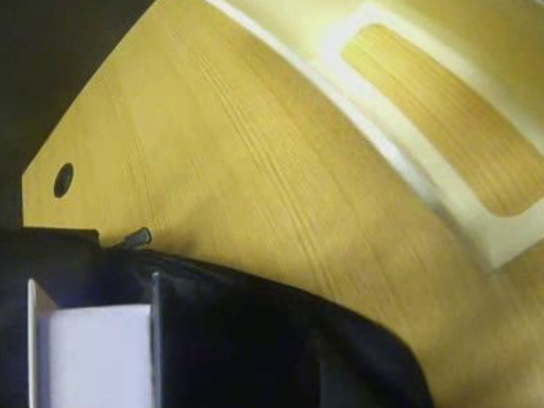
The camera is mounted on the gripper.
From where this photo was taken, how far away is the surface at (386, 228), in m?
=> 0.27 m.
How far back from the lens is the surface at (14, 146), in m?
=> 0.64 m.
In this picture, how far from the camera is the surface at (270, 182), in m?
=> 0.34 m.
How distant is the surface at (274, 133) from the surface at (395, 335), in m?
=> 0.19 m.
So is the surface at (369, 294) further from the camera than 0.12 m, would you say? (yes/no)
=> Yes.
